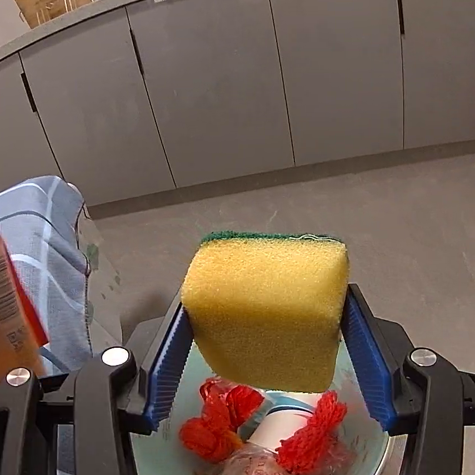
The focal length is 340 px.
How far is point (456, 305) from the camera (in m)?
0.697
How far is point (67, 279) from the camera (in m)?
0.311
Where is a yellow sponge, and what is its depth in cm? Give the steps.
Position in the image: (263, 299)
Edges: (181, 299), (340, 318)
Apparent span = √((340 − 181)² + (318 − 299)²) = 160 px
Real span ≈ 4.8 cm
Distance from the camera = focal length × real span / apparent span = 340 × 4.8 / 160 = 10.2 cm
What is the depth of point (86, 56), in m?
0.908
